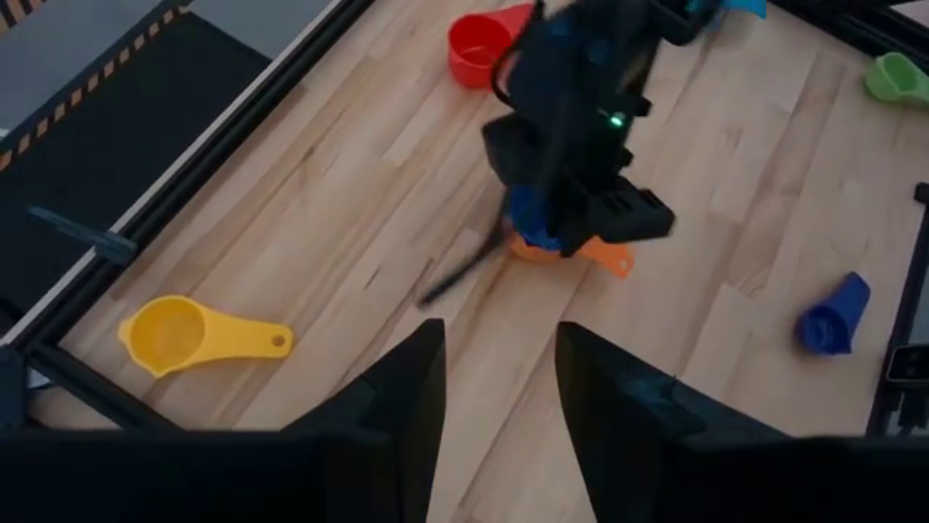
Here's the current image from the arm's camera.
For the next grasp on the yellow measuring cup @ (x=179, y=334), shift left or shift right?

Left

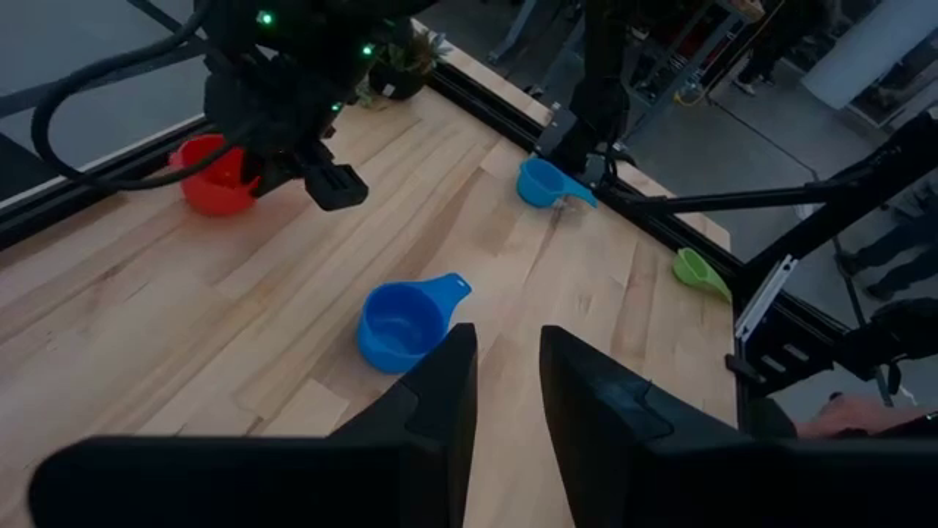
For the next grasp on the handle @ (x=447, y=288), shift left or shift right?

Left

